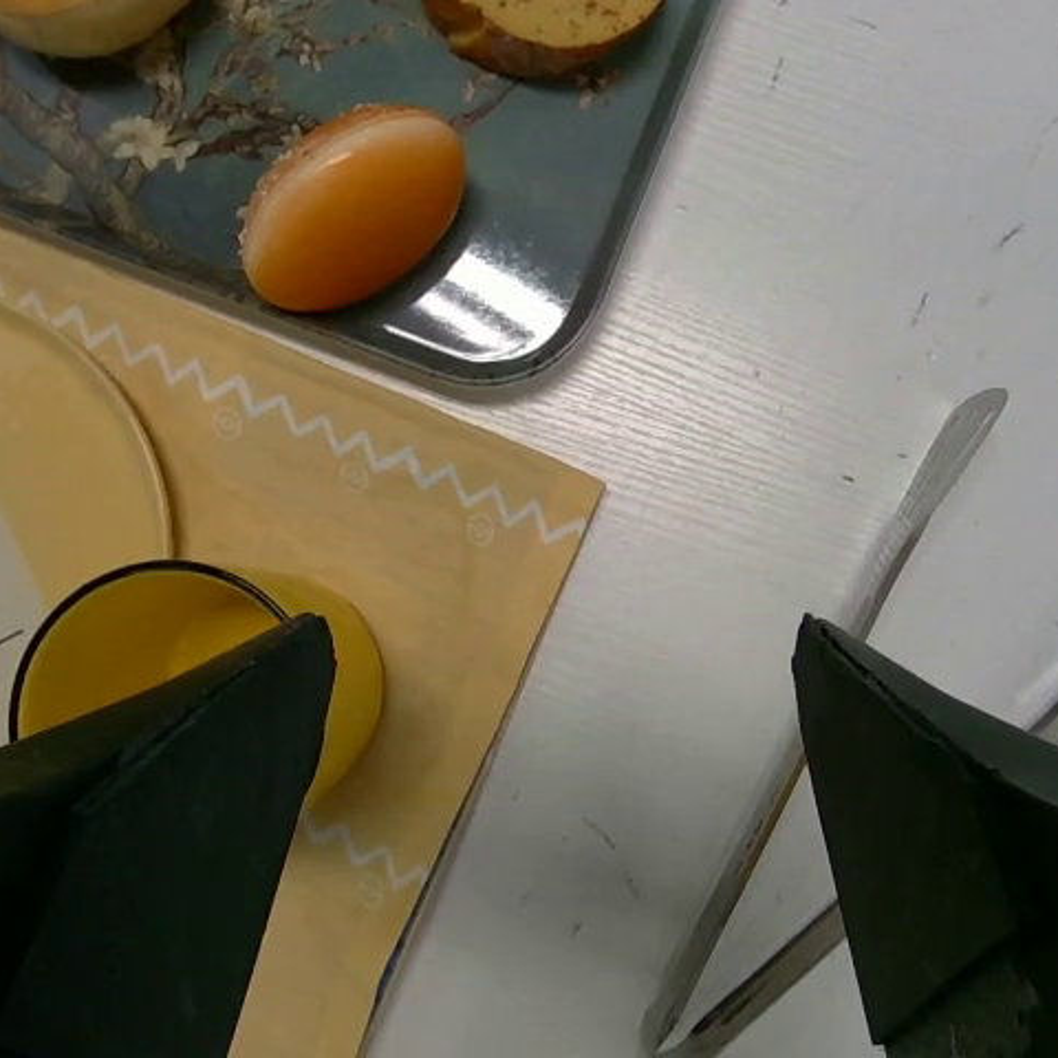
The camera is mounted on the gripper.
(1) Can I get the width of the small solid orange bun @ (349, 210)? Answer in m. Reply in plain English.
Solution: Side to side, the width of the small solid orange bun @ (349, 210) is about 0.053 m.
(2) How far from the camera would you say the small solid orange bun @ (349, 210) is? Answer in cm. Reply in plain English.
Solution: The camera sees the small solid orange bun @ (349, 210) at a depth of 27.5 cm.
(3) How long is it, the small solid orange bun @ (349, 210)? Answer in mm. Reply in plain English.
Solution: The physical length of the small solid orange bun @ (349, 210) comes to roughly 83 mm.
